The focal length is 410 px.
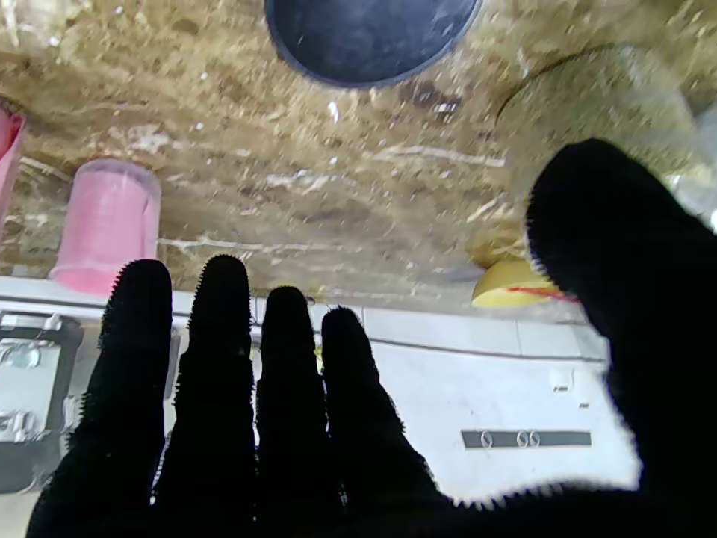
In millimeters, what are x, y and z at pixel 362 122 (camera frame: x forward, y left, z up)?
(245, -1, 87)

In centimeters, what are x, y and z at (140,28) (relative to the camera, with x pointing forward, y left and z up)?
(16.7, 9.6, 10.7)

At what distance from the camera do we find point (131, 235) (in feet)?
0.787

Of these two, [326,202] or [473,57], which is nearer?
[473,57]

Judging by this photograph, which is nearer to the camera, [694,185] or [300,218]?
[694,185]

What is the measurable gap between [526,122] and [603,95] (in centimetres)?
3.4

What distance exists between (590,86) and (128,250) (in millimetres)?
263

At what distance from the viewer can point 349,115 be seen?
0.238 metres

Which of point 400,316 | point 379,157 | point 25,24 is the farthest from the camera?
point 400,316

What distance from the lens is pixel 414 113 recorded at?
243 mm

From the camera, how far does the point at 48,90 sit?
0.628ft

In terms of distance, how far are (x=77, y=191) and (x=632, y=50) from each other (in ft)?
1.042

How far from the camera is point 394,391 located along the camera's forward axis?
32.08 inches

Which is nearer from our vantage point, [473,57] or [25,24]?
[25,24]

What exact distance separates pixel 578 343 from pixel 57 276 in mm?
1250

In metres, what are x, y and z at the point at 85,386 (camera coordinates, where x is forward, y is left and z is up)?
(0.514, 0.375, -0.162)

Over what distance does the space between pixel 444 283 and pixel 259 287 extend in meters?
0.251

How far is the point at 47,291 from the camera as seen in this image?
0.541 m

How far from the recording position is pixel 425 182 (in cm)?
32.0

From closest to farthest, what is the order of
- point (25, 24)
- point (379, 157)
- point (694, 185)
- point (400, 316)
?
point (25, 24) → point (694, 185) → point (379, 157) → point (400, 316)

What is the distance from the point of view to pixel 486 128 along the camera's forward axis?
0.862 feet

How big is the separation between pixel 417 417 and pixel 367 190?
2.020 feet

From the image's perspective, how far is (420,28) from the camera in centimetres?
17.2
